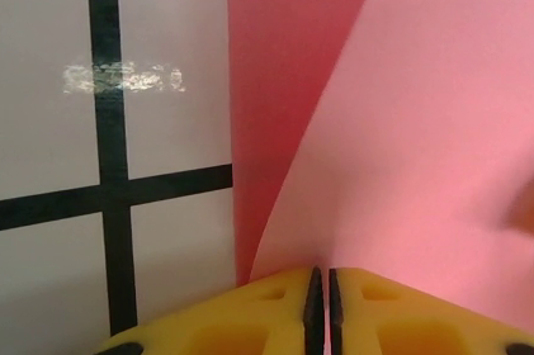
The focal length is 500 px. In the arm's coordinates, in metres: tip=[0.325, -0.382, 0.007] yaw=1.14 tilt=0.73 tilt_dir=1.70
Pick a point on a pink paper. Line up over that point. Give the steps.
Pink paper: pixel (452, 116)
Going straight down, the gripper lands at: (315, 284)
Error right in the picture ≈ 0.033 m
Error up in the picture ≈ 0.031 m
Picture right, in the arm's axes = (cos(yaw), sin(yaw)) = (cos(1.14), sin(1.14)) = (0.418, 0.909)
Picture up, in the arm's axes = (-sin(yaw), cos(yaw)) = (-0.909, 0.418)
Move = error right × picture right + error up × picture up = 0.033 × (0.418, 0.909) + 0.031 × (-0.909, 0.418) = (-0.014, 0.043) m
New position = tip + move = (0.325, -0.382) + (-0.014, 0.043) = (0.311, -0.339) m
Distance to move = √((-0.014)² + 0.043²) = 0.045 m
Lined up before the move (within 0.02 m)? 0.045 ≥ 0.02, so no
